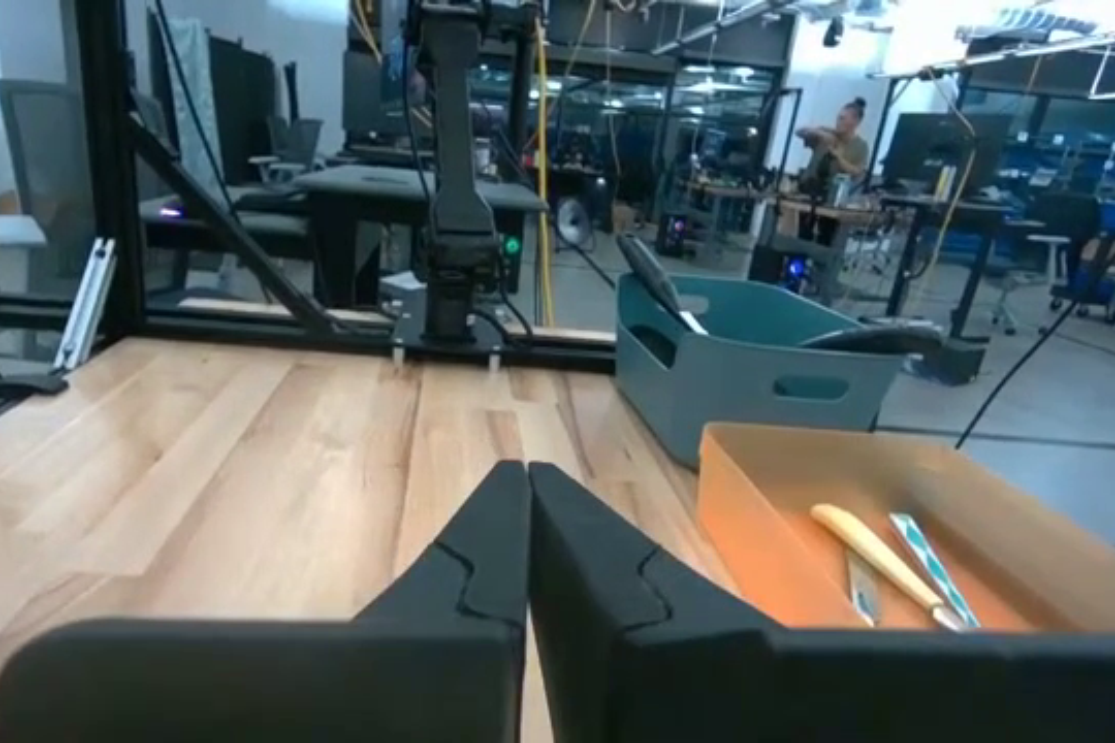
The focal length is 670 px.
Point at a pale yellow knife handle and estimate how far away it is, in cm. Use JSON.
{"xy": [837, 519], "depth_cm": 46.4}
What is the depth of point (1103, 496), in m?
2.577
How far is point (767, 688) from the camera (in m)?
0.037
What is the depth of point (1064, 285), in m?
5.370
